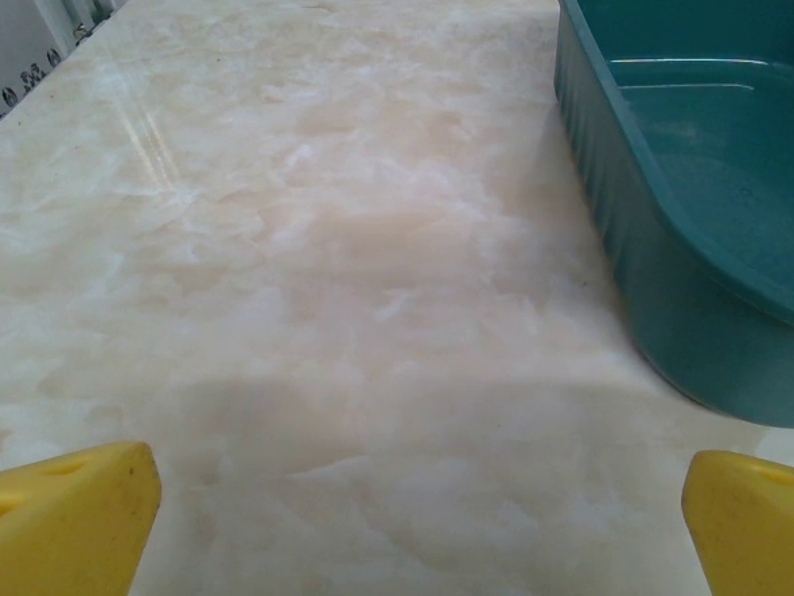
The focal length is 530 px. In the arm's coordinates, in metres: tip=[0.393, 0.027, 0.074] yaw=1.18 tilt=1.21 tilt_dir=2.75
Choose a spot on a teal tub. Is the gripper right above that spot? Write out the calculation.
Teal tub: pixel (723, 182)
Where the gripper would land: (418, 570)
Offset right in the picture ≈ 0.134 m
Offset up in the picture ≈ 0.155 m
Picture right, in the arm's axes = (cos(yaw), sin(yaw)) = (cos(1.18), sin(1.18)) = (0.381, 0.925)
Picture up, in the arm's axes = (-sin(yaw), cos(yaw)) = (-0.925, 0.381)
Move = offset right × picture right + offset up × picture up = 0.134 × (0.381, 0.925) + 0.155 × (-0.925, 0.381) = (-0.092, 0.183) m
New position = tip + move = (0.393, 0.027) + (-0.092, 0.183) = (0.301, 0.210) m
Length of the move = √((-0.092)² + 0.183²) = 0.205 m
Lined up (within 0.02 m)? 0.205 ≥ 0.02, so no
